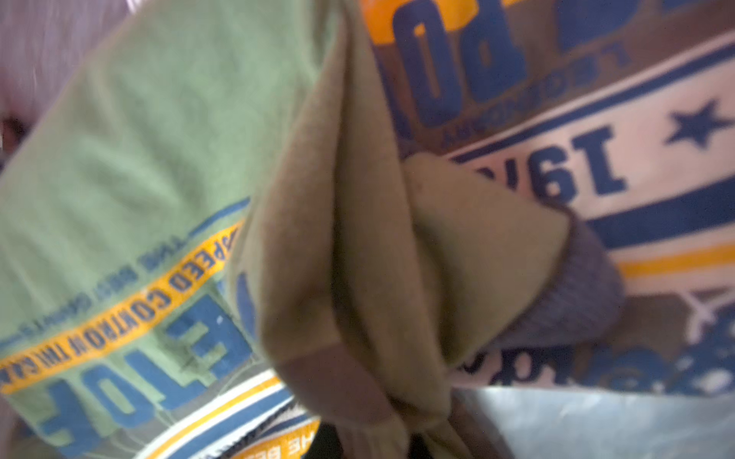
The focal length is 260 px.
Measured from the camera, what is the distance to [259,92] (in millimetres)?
71

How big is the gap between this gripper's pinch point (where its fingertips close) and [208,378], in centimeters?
6.3

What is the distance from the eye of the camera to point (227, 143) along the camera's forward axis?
7.4 cm

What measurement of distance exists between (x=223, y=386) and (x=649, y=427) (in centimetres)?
14.9

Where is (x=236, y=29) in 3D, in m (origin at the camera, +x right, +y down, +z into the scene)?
(-0.034, -0.050, 0.070)

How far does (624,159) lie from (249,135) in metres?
0.104

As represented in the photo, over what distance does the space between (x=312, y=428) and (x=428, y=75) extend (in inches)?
5.25

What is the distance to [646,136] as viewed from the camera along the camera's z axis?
0.225 ft

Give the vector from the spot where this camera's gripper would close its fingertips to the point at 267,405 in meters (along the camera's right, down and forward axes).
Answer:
(-0.038, 0.020, 0.012)

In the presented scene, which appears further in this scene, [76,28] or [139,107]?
[76,28]

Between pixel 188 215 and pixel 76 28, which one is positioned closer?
pixel 188 215

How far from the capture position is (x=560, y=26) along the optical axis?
73mm

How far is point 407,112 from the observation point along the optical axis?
0.089 m

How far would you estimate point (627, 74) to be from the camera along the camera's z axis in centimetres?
7.0

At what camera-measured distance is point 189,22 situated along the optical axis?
0.072 m

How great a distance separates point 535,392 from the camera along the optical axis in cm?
9.1

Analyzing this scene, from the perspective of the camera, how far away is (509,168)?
0.267 feet

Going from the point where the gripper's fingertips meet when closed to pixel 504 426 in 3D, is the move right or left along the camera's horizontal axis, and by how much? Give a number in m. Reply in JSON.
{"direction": "right", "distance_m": 0.055}

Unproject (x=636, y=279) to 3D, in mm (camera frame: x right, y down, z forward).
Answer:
(78, 15, 73)

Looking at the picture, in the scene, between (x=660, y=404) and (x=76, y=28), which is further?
(x=76, y=28)

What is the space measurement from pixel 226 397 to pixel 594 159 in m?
0.153

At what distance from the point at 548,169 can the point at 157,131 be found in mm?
116

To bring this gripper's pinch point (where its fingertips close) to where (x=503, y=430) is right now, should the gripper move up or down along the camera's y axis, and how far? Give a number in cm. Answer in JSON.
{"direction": "down", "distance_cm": 2.3}

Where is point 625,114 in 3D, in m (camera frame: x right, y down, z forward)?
(0.072, -0.028, 0.070)

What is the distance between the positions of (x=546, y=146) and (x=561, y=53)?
25 mm
